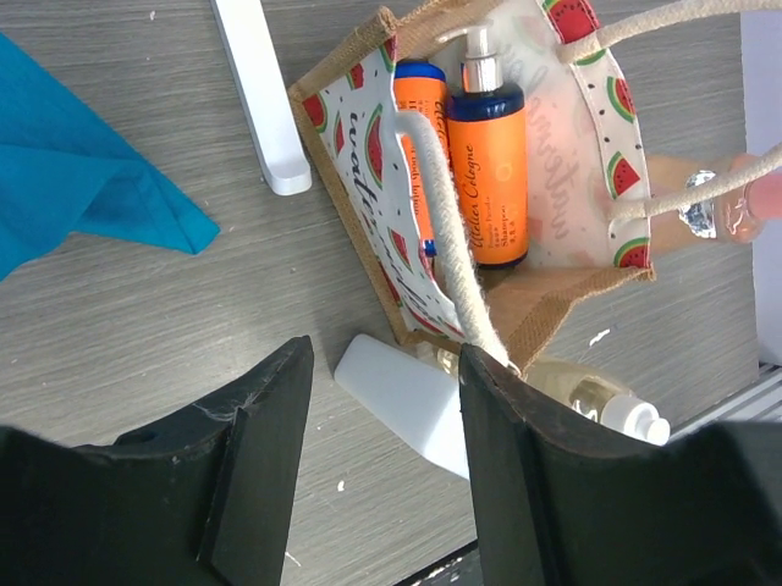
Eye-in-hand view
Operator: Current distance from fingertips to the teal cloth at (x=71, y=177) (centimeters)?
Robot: 24 centimetres.
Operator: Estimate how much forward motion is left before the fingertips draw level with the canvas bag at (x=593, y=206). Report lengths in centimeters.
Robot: 18 centimetres.
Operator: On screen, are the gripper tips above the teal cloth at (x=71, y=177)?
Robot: No.
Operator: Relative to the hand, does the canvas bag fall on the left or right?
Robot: Right.
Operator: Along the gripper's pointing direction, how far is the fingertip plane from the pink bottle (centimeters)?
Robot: 17 centimetres.
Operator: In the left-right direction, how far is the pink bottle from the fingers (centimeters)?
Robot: Right 24 centimetres.
